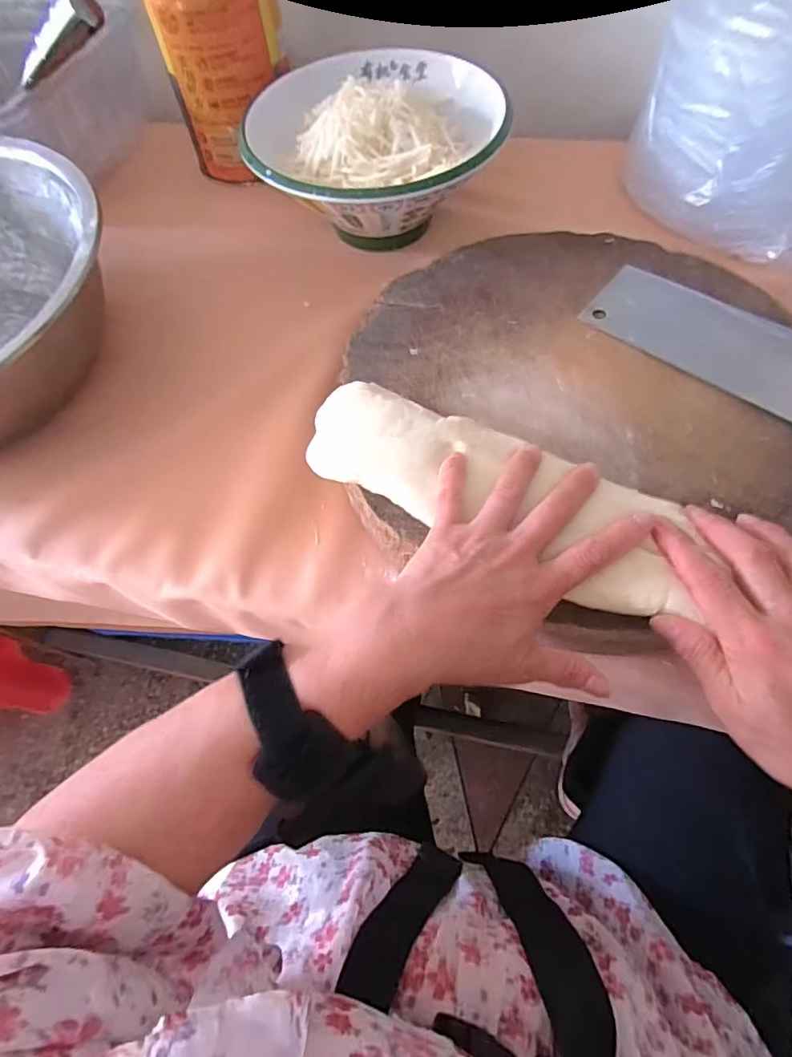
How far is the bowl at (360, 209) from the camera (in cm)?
49.6
